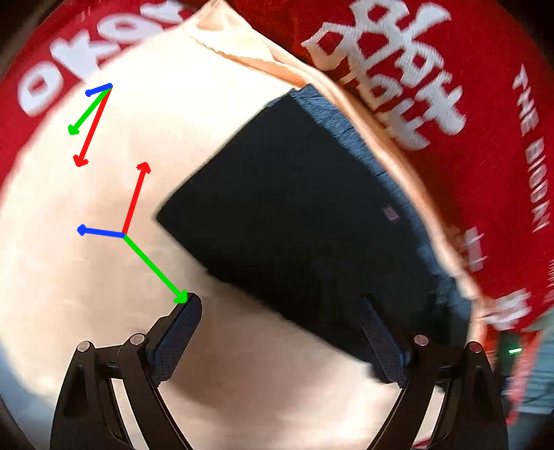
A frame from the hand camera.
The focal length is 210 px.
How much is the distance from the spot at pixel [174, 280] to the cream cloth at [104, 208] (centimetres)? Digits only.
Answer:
9.9
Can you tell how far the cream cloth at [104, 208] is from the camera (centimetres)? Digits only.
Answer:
15.1
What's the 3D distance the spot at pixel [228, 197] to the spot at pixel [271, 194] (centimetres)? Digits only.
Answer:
4.3
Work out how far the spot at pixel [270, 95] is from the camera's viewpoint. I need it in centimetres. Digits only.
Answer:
23.1
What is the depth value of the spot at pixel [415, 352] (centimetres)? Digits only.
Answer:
6.7
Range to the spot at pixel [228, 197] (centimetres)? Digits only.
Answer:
19.5
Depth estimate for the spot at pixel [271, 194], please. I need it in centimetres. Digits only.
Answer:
20.8
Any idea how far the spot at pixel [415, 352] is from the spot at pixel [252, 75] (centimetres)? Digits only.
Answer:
31.8
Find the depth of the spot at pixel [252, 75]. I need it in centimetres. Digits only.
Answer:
22.4
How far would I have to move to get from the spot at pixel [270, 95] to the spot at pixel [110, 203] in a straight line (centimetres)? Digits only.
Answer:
22.3
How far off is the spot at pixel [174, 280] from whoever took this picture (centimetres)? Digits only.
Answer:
17.5
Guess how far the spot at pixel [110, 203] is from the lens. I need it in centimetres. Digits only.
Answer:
15.5
